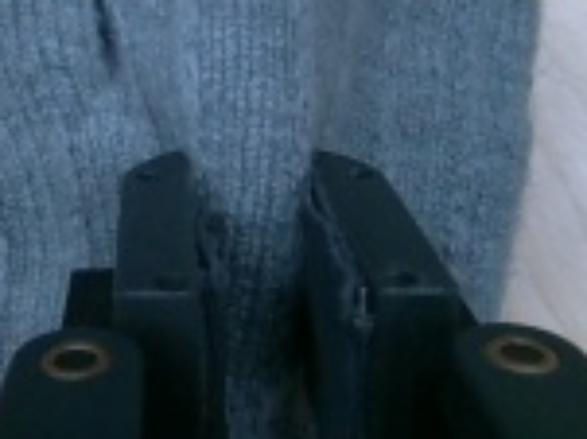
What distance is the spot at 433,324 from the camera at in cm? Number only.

7.6

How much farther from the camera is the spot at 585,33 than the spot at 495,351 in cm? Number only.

13.9

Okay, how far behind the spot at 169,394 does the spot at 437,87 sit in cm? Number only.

5.7

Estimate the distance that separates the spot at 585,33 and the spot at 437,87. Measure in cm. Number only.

9.8

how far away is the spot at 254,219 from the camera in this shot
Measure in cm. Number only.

9.6

